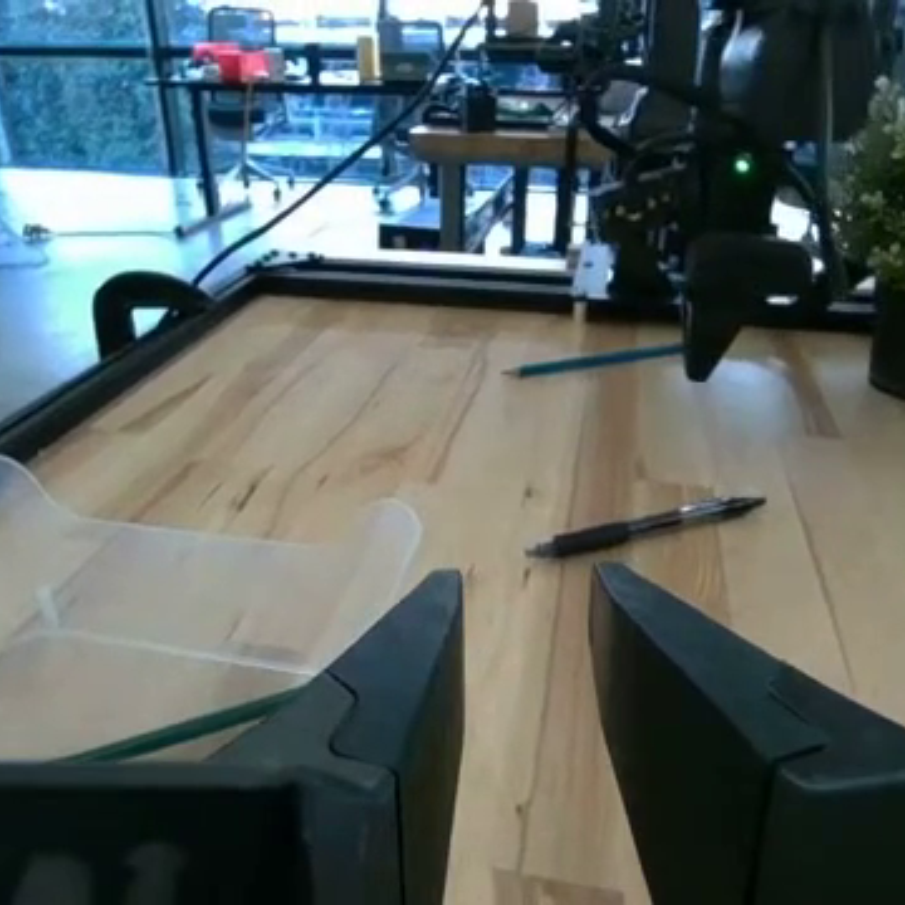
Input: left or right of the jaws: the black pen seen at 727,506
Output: Right
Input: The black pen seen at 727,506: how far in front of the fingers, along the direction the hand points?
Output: 31 centimetres
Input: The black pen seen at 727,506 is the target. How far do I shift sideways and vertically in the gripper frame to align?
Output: Right by 14 centimetres; down by 12 centimetres
